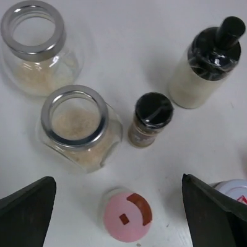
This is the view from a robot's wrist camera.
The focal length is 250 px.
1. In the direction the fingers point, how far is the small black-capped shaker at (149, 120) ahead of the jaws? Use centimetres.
10.3 cm.
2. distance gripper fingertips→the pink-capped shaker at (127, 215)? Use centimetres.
8.8 cm from the fingertips.
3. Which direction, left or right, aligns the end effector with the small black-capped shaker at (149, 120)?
Right, as far as I can tell.
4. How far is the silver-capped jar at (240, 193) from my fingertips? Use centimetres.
About 16.2 cm from the silver-capped jar at (240, 193).
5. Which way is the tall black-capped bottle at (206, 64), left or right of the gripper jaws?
Right, no doubt.
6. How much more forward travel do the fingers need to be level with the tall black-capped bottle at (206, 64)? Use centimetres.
Still 16.4 cm.
